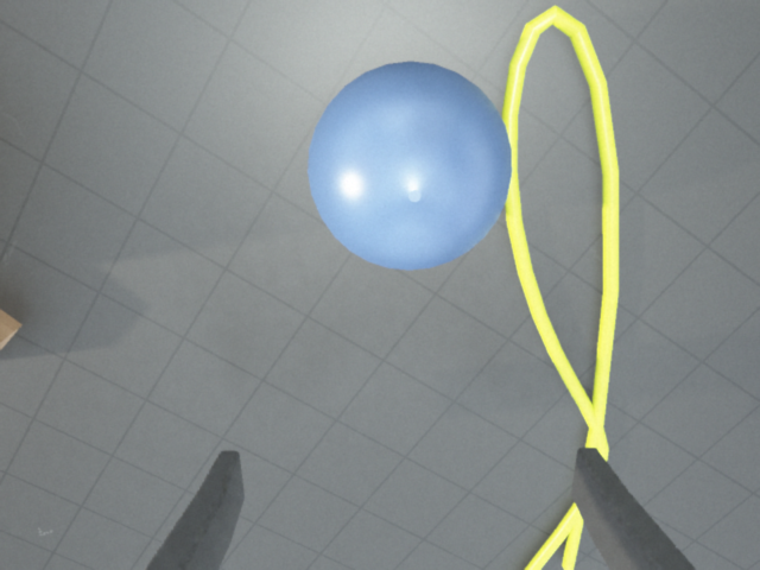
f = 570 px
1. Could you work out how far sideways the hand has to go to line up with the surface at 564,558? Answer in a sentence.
I need to move sideways to line up with the surface at 564,558, and the move is 5.6 cm to the right.
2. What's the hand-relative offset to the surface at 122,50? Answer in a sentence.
The move that takes the tool tip to the surface at 122,50, in its own frame, is 6.7 cm to the left, 10.4 cm up and 2.2 cm forward.
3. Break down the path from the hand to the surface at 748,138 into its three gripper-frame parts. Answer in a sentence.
To touch the surface at 748,138, the robot must shift its gripper 8.3 cm to the right, 8.4 cm up and 2.2 cm forward.
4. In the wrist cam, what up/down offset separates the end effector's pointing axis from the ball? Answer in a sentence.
Seen from the wrist camera, the ball sits off the gripper axis vertically, at 8.4 cm up.
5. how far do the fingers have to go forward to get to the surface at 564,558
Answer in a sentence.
Looking down the gripper's axis, the fingertips are behind the surface at 564,558 by 2.5 cm.
